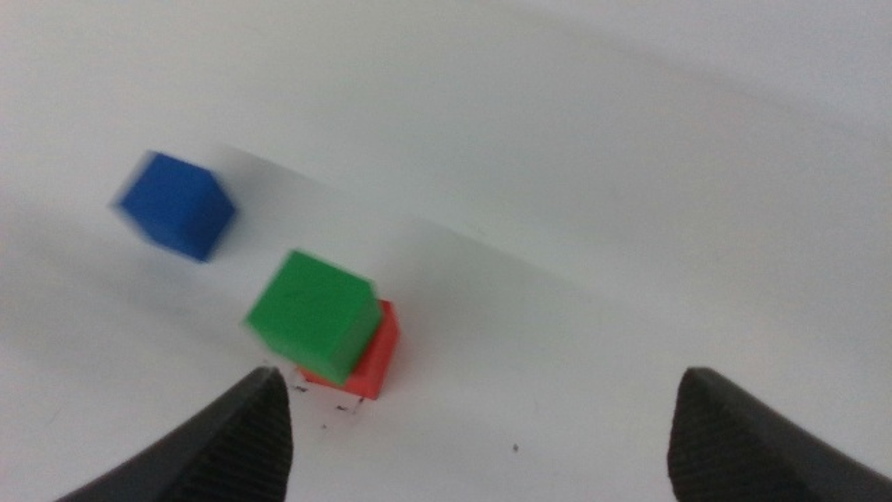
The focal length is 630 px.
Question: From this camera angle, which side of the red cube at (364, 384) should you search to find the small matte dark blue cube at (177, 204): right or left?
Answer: Left

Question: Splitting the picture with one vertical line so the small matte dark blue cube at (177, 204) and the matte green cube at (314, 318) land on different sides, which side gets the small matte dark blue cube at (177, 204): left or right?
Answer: Left

